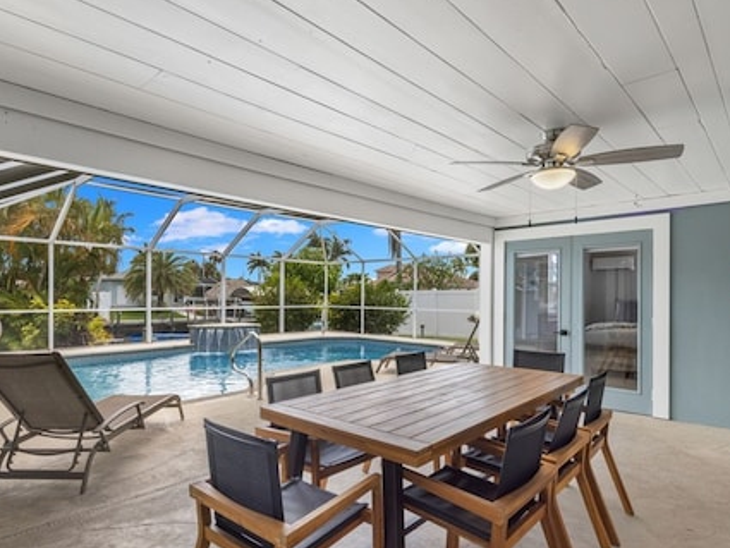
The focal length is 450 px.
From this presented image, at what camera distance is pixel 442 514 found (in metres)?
1.70

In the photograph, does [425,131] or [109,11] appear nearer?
[109,11]

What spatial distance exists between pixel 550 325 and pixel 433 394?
3.65 m

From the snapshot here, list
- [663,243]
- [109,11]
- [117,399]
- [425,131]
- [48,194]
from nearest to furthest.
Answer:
[109,11]
[425,131]
[117,399]
[663,243]
[48,194]

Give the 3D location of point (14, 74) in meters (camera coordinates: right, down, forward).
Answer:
(-1.68, -0.95, 2.14)

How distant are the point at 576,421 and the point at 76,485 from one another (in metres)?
3.02

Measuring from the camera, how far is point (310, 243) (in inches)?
461

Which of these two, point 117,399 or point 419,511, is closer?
point 419,511

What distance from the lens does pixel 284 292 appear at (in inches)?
430

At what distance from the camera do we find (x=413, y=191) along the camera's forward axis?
4.59 metres

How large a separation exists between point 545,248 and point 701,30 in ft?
12.9

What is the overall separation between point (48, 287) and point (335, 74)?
7758 mm

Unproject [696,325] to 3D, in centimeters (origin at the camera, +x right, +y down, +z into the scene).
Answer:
(329, 53, 464)

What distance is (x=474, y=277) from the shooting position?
1173 cm

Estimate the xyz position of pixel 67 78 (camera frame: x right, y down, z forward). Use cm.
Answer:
(-146, -95, 219)

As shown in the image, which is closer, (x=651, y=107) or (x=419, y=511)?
(x=419, y=511)

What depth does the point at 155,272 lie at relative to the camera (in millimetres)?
9215

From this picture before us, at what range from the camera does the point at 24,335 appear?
8.01 meters

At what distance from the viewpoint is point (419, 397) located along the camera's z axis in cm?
239

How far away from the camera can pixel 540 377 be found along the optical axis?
3075mm

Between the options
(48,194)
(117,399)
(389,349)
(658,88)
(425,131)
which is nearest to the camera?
(658,88)

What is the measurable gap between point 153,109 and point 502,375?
9.09 feet

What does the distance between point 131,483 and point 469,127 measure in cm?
313
